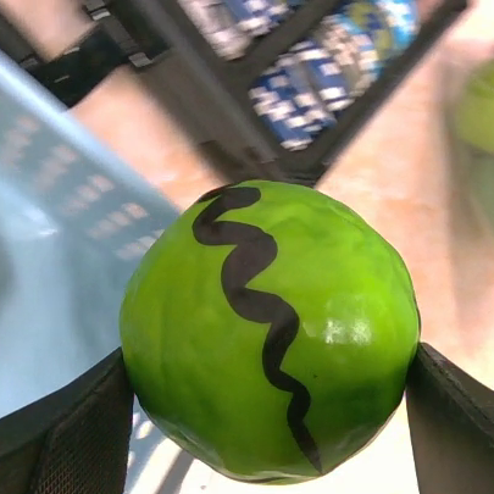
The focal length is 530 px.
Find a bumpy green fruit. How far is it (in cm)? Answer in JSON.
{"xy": [272, 323], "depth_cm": 10.9}
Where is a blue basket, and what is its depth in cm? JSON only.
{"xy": [60, 215], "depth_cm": 22.8}
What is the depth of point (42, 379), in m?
0.233
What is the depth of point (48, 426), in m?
0.088
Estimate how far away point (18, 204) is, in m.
0.230
